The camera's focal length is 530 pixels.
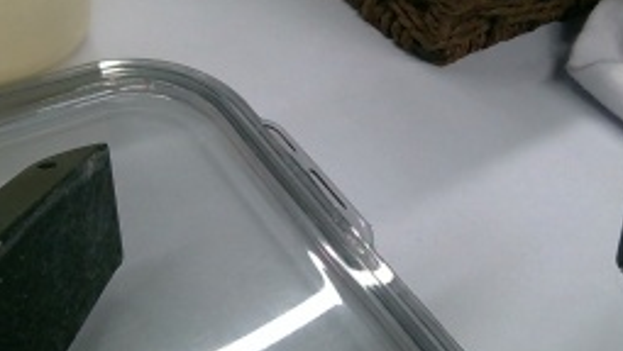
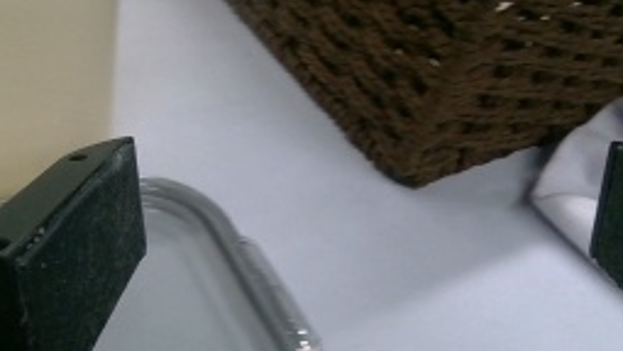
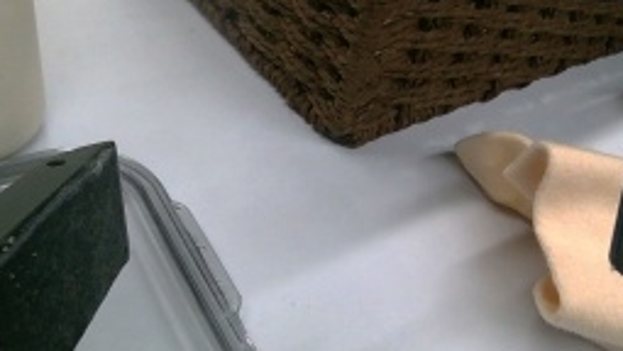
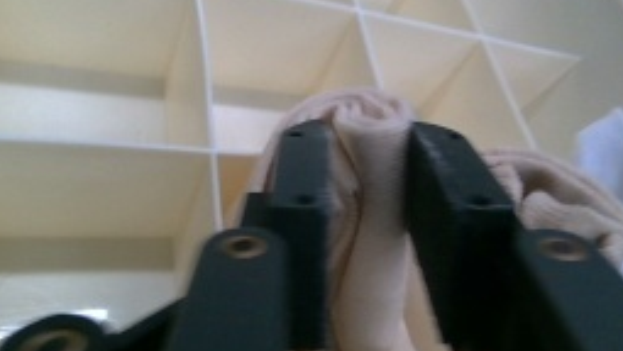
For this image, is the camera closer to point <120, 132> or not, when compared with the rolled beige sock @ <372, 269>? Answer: no
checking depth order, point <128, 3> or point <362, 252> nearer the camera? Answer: point <362, 252>
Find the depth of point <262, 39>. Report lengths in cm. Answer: 18.5 cm
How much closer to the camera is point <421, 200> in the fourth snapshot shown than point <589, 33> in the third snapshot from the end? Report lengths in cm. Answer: 10.3 cm
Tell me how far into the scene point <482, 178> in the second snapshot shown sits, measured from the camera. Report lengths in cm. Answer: 21.2 cm
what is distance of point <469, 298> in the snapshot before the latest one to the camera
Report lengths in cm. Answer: 16.2 cm
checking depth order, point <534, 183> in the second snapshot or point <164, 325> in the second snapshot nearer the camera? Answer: point <164, 325> in the second snapshot
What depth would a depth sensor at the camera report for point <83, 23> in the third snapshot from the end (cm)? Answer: 12.8 cm
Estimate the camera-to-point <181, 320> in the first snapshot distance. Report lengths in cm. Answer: 10.3 cm
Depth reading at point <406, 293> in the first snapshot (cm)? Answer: 11.7 cm
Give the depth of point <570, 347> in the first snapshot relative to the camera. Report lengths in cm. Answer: 11.8 cm
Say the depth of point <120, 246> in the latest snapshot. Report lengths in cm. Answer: 15.5 cm
